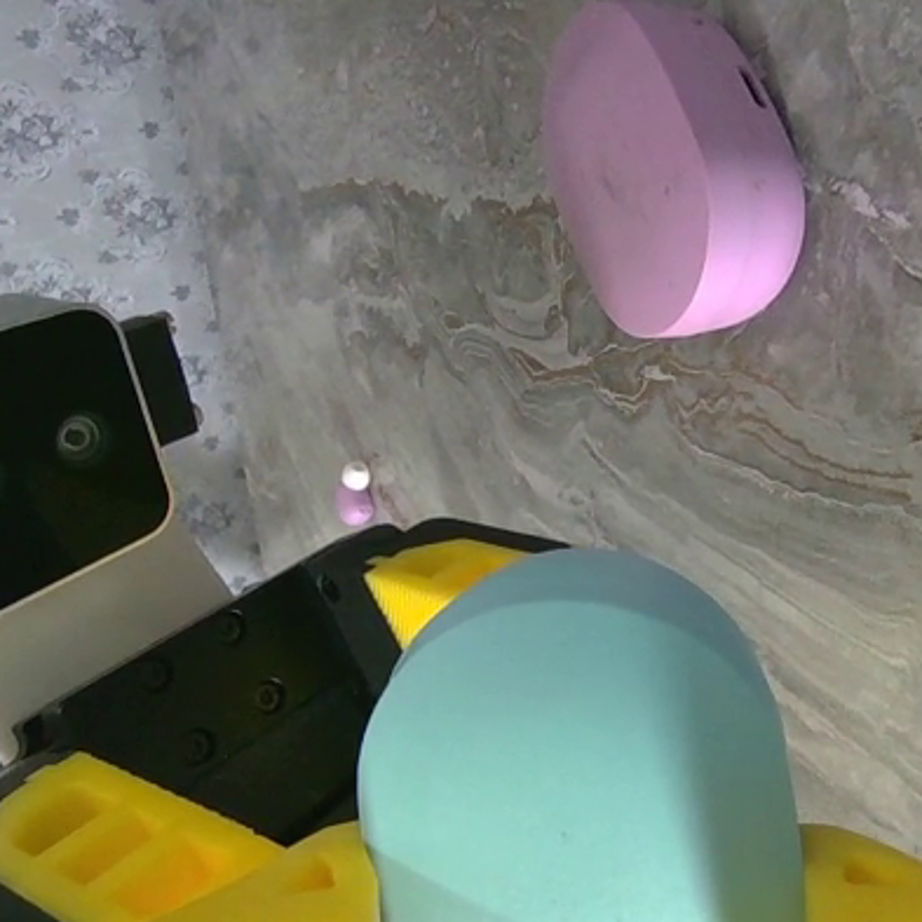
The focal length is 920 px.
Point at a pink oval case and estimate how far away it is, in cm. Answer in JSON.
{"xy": [676, 181], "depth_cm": 14.2}
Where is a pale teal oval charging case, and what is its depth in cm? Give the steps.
Pixel: (582, 826)
Edge pixels: (362, 824), (796, 824)
Size in pixels = 796 − 362 = 434 px
Real size ≈ 3.9 cm
Depth = focal length × real size ÷ size in pixels = 920 × 3.9 ÷ 434 = 8.3 cm
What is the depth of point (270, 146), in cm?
43.3
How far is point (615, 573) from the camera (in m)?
0.084
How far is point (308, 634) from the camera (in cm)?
18.4
